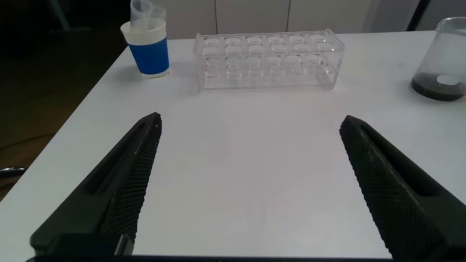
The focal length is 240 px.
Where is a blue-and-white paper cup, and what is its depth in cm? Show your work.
Position in the image: (146, 42)
Edges: (131, 50), (167, 47)
Size in pixels = sqrt((167 - 131)^2 + (50 - 47)^2) = 36 px
Real size: about 6.4 cm
Depth = focal length * real size / size in pixels = 240 * 6.4 / 36 = 42.7 cm
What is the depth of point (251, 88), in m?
0.410
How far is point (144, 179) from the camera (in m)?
0.095
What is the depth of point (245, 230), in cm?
22.9
